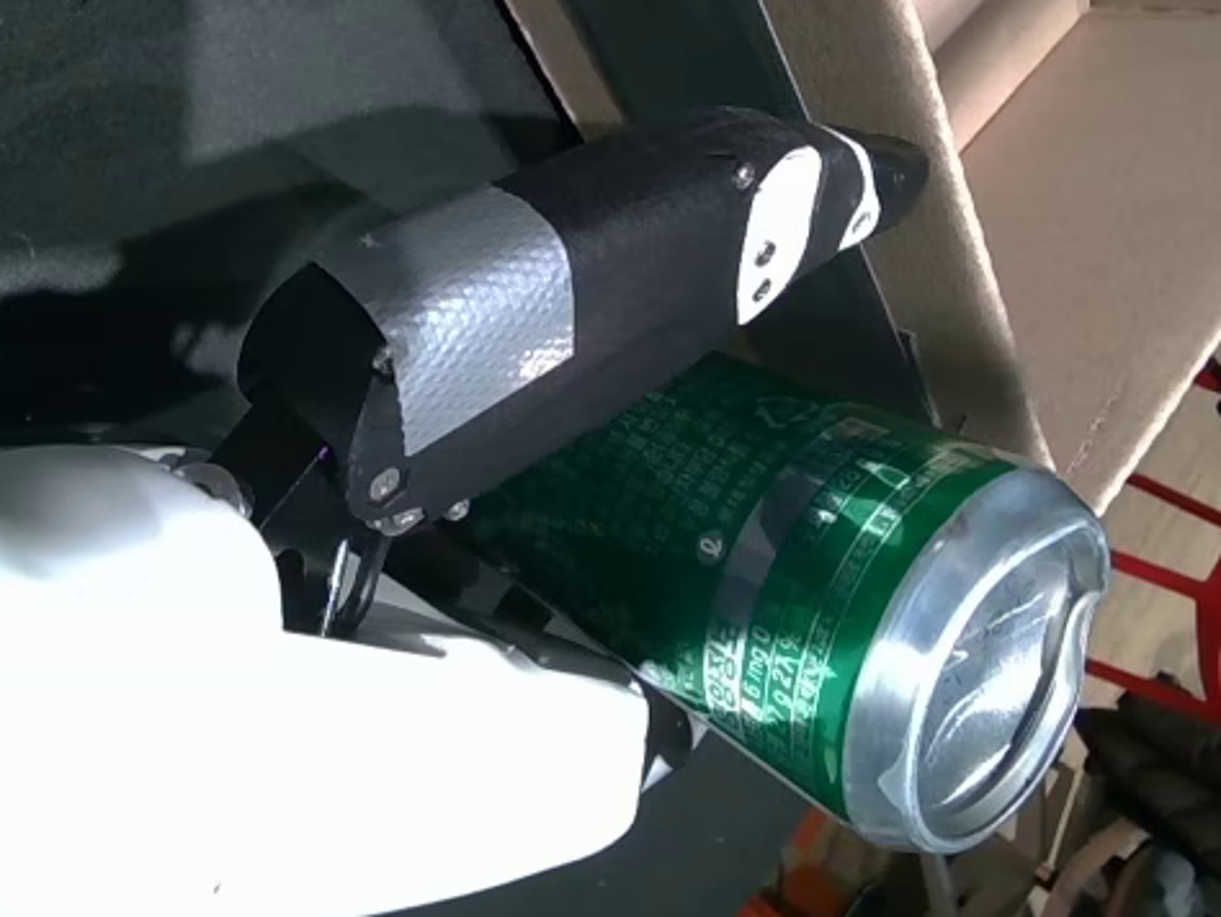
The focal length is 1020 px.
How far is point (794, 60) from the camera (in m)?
0.161
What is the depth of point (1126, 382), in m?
0.228
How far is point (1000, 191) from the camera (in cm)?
28.7
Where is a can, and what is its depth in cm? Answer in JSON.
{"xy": [848, 580], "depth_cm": 11.7}
